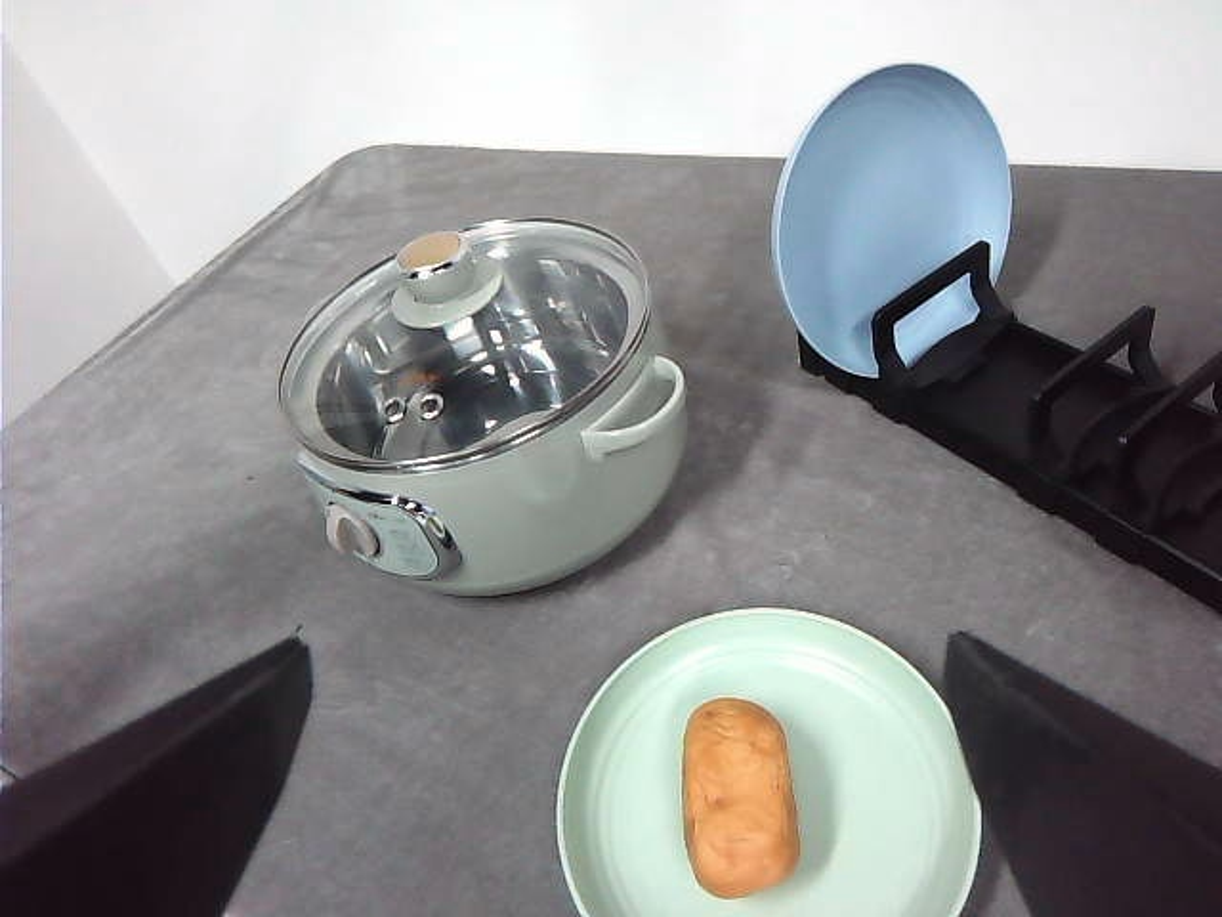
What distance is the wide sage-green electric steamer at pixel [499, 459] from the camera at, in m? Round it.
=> about 0.46 m
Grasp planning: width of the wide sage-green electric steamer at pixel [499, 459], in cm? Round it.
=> about 22 cm
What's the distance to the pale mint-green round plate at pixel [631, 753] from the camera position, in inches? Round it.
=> about 18 in
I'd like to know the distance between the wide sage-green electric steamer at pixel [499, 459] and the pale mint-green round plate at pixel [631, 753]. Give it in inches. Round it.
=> about 7 in
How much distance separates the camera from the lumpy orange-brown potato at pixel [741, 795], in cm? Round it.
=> about 39 cm
